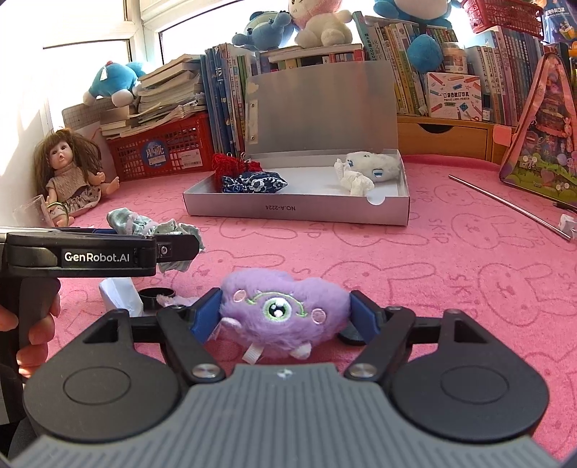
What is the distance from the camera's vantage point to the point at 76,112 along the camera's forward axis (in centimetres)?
54.8

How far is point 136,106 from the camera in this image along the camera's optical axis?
1.918 feet

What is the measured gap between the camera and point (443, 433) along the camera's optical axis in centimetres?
3.2

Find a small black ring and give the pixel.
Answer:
(155,295)

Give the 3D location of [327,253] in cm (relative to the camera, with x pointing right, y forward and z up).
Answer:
(3.9, 25.0, -2.3)

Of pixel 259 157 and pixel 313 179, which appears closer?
pixel 313 179

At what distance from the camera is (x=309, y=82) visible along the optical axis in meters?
0.48

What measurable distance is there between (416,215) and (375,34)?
43.5cm

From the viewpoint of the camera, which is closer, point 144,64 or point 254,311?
point 254,311

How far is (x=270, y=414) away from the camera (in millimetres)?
43

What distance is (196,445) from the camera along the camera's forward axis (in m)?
0.03

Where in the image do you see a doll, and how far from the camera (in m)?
(70, 169), 0.482 m

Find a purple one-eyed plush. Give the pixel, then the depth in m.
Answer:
[285,310], 0.119 m

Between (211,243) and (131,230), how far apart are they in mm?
113

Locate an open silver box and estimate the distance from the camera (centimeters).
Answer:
(296, 212), 30.9 centimeters

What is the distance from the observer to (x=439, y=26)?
389 mm

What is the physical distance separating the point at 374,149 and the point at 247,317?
1.419 feet

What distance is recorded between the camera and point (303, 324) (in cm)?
11.5

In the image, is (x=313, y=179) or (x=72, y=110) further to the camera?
(x=72, y=110)

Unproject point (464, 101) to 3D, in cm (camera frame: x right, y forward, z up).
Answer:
(35.2, 39.8, 25.1)

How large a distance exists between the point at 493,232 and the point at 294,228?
0.23 meters
